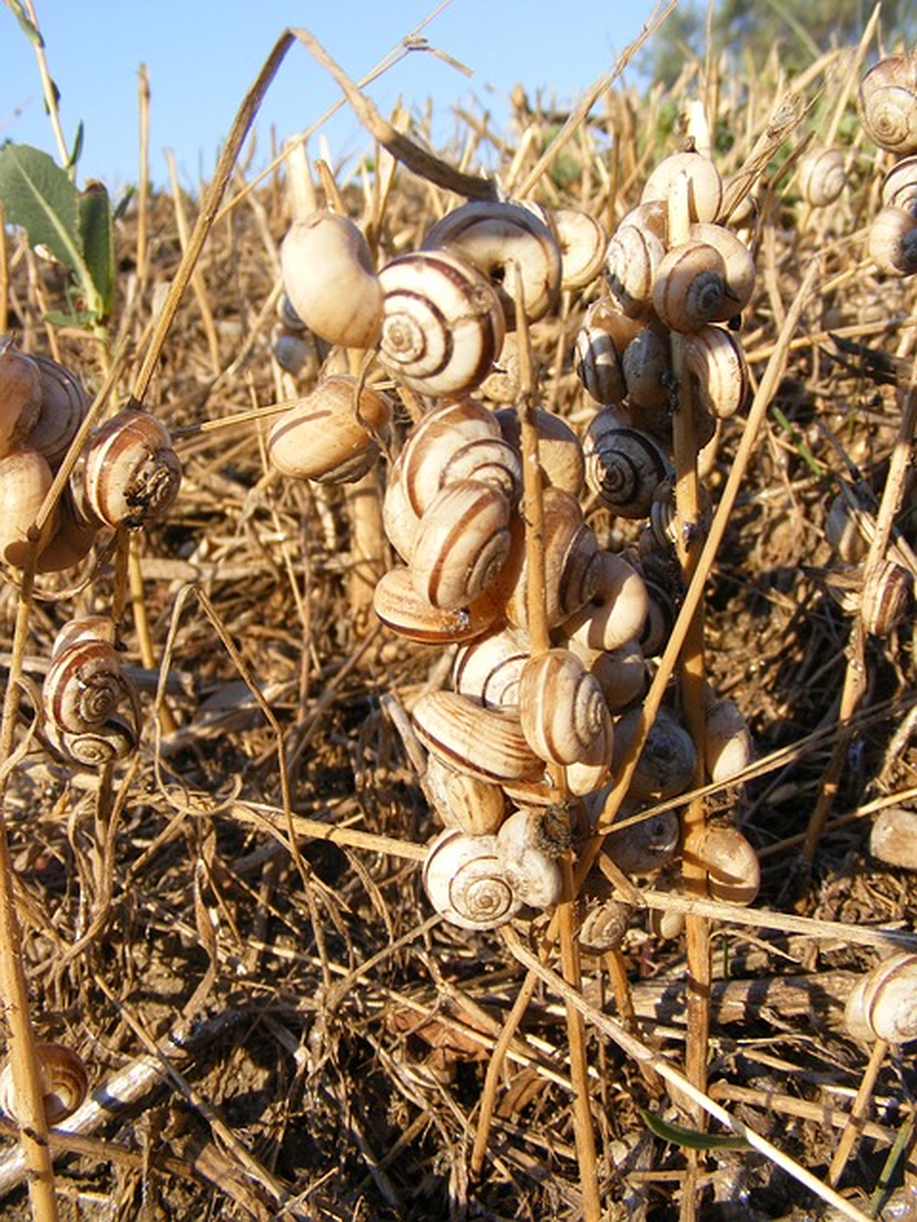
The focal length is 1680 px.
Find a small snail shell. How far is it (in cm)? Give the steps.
Position in the image: (438, 323)
Endpoints: (421, 251), (457, 392)
Span in the image = sqrt((457 - 421)^2 + (392 - 251)^2) = 146 px
Real span: about 1.4 cm
Distance = focal length * real span / span in the image = 1680 * 1.4 / 146 = 16.1 cm
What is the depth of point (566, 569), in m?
0.181
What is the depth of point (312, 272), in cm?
16.3
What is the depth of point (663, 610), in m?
0.210
